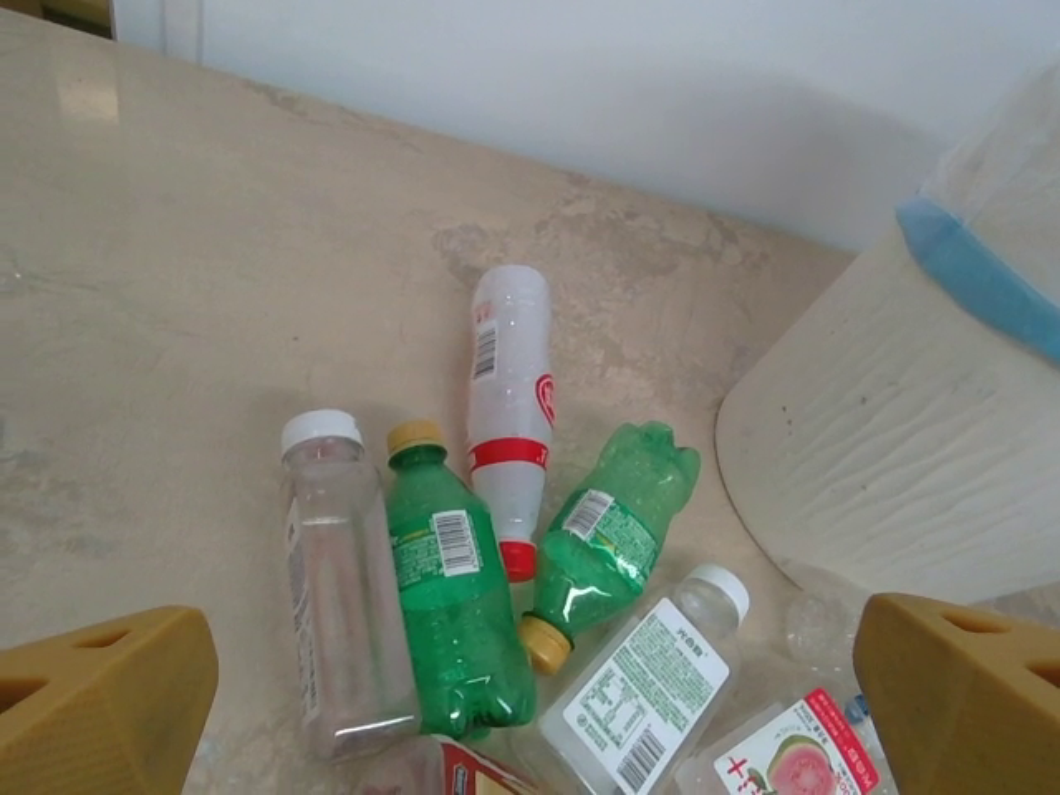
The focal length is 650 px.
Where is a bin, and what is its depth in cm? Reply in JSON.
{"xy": [862, 448], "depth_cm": 37.4}
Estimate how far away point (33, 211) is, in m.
0.384
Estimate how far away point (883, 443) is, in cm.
36.2
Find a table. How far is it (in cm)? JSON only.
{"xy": [183, 284], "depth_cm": 39.5}
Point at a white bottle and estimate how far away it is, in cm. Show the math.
Pixel: (507, 398)
Endpoints: (467, 426), (554, 426)
Size in the image = 554 - 467 = 87 px
Physical size ~ 5.2 cm
Depth = focal length * physical size / size in the image = 650 * 5.2 / 87 = 38.9 cm
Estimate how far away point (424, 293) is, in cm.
47.2
